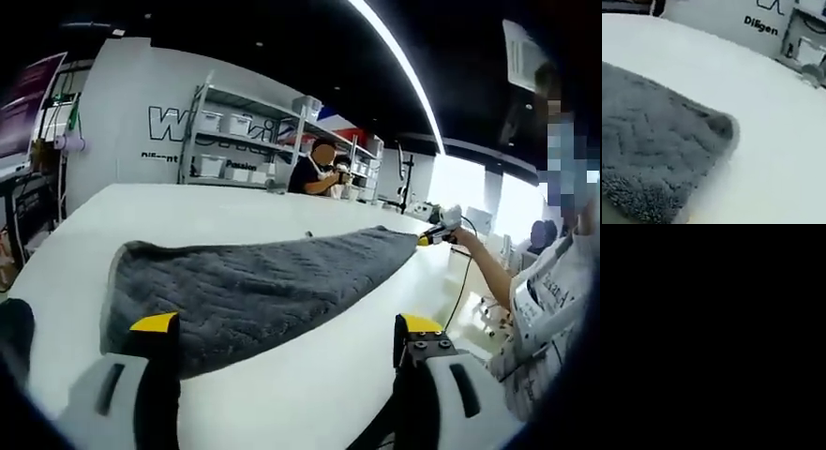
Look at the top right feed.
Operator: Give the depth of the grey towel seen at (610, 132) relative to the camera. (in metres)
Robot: about 0.157 m
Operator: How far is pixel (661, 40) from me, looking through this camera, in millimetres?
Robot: about 611 mm
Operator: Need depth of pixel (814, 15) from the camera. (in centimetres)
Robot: about 174.3 cm
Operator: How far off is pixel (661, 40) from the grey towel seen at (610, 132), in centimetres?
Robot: about 51.6 cm
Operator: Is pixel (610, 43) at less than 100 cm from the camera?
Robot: yes
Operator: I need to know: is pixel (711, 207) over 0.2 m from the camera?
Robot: no
